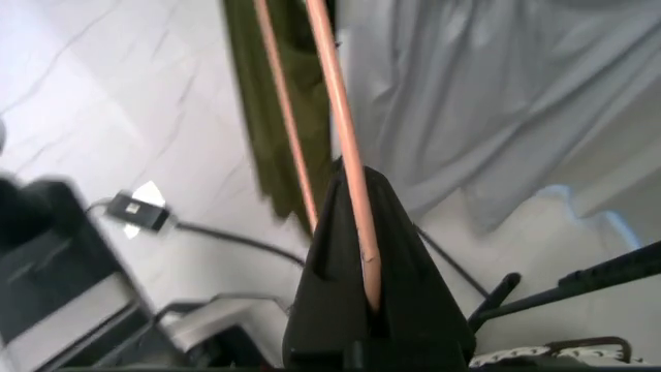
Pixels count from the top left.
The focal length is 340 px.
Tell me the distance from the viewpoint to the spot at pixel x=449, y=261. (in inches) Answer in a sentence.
The spot at pixel x=449, y=261 is at a depth of 44.2 inches.

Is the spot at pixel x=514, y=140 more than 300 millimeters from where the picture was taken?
yes

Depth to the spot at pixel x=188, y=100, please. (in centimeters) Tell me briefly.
The depth of the spot at pixel x=188, y=100 is 150.7 centimeters.

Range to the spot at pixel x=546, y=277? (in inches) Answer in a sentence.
The spot at pixel x=546, y=277 is at a depth of 43.1 inches.

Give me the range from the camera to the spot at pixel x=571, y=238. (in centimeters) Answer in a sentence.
Along the camera's viewing axis, the spot at pixel x=571, y=238 is 116.0 centimeters out.

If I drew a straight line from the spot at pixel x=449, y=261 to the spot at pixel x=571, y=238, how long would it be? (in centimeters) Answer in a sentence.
The distance of the spot at pixel x=449, y=261 from the spot at pixel x=571, y=238 is about 45.5 centimeters.

